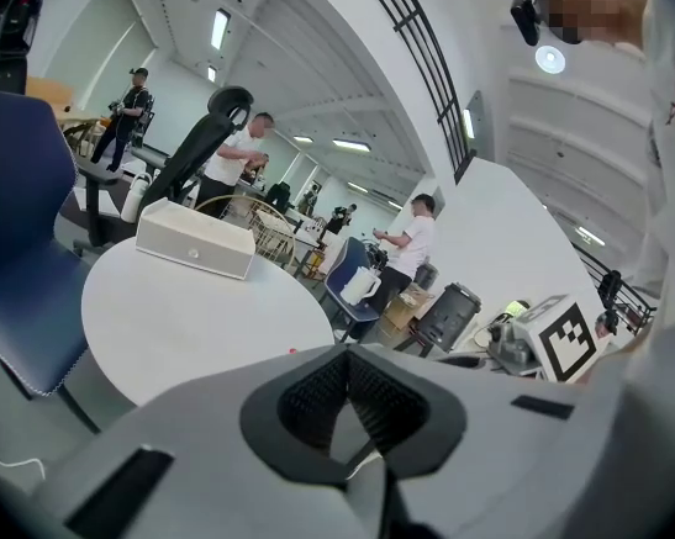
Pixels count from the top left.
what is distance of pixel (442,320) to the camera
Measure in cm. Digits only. 244.2
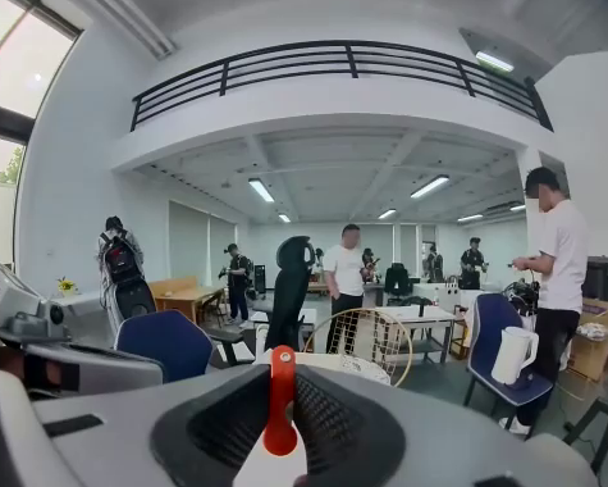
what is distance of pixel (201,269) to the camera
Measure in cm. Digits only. 425.3
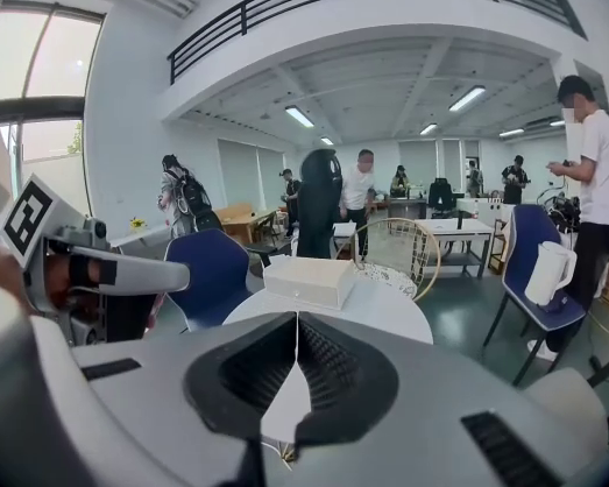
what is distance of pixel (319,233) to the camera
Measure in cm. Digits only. 102.4
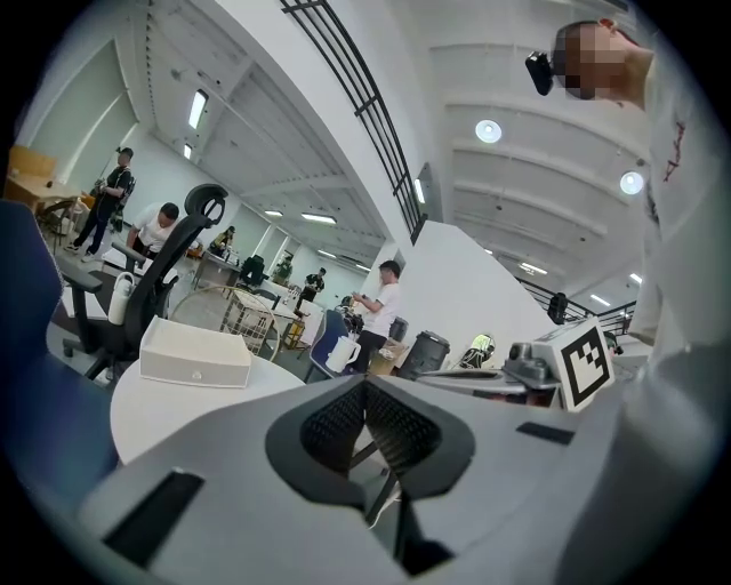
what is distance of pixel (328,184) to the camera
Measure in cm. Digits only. 250.0
